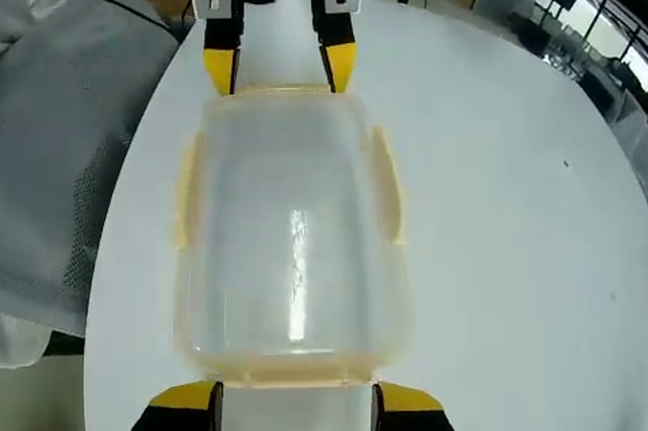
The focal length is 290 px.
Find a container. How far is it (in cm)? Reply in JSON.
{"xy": [291, 281], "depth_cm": 19.8}
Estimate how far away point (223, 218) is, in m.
0.22
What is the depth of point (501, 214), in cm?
22.4
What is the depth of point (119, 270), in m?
0.20
